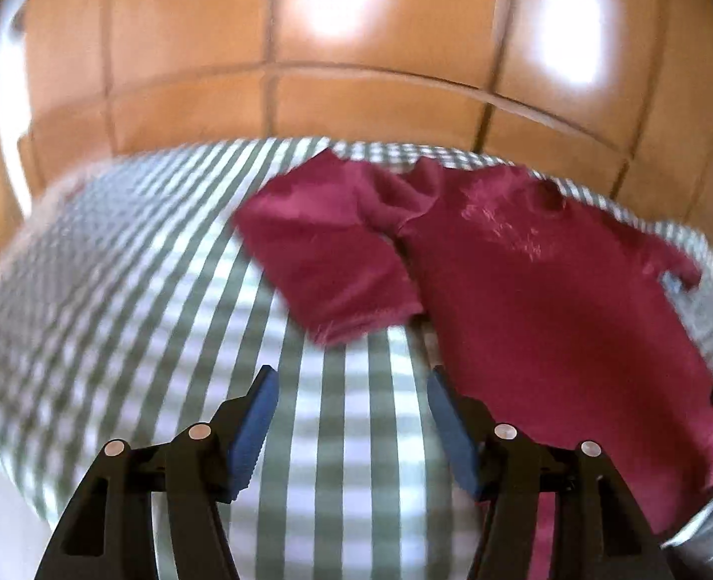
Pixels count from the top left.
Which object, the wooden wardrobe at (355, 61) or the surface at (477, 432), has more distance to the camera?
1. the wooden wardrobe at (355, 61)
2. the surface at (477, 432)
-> 1.
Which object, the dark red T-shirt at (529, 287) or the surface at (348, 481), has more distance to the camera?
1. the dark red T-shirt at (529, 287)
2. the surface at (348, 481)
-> 1.
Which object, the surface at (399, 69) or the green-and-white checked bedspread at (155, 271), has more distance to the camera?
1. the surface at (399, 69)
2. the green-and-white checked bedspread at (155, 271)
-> 1.
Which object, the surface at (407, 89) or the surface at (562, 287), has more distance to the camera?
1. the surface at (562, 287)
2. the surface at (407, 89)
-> 2.
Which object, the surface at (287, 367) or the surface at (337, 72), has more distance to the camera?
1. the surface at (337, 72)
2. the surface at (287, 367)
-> 1.
